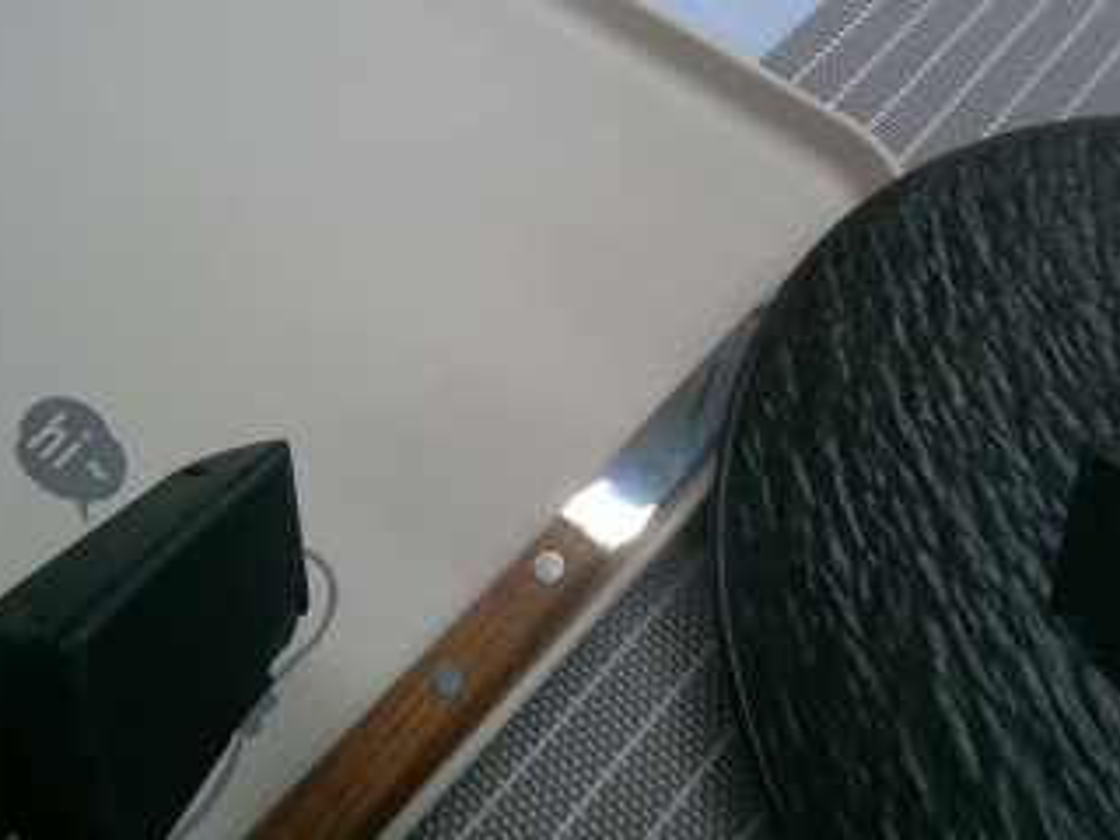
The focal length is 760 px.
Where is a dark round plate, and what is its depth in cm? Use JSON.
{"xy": [1083, 288], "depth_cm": 16.3}
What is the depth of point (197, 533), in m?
0.070
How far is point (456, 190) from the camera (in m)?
0.198
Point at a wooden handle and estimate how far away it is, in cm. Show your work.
Pixel: (351, 796)
Opposite edges: (408, 674), (468, 733)
Size in pixels = √((468 - 408)² + (733 - 674)²) = 84 px
True size ≈ 1.6 cm
Distance = focal length · true size / size in pixels = 760 · 1.6 / 84 = 14.5 cm
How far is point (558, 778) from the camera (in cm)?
14.2
